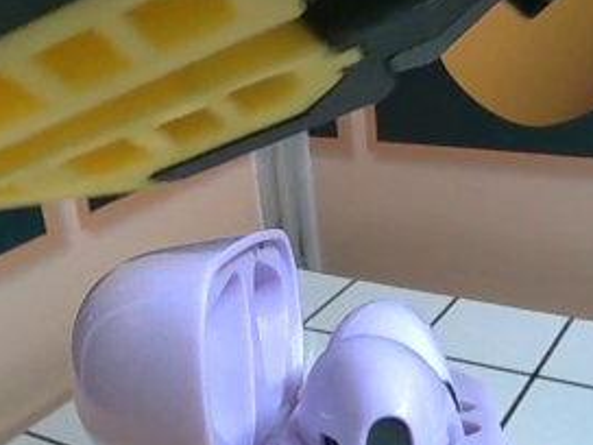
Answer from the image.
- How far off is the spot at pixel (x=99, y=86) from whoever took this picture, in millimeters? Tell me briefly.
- 94 mm from the camera.
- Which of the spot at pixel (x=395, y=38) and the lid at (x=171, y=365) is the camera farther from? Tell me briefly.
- It would be the spot at pixel (x=395, y=38).
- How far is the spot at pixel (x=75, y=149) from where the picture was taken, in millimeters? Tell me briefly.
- 107 mm or so.
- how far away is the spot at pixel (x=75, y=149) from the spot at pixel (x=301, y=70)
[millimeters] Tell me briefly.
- My estimate is 29 mm.
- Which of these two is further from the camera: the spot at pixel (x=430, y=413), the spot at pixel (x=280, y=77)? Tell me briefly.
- I think the spot at pixel (x=280, y=77).
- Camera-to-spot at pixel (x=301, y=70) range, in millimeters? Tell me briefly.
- About 104 mm from the camera.
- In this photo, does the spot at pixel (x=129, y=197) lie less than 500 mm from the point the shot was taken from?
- no
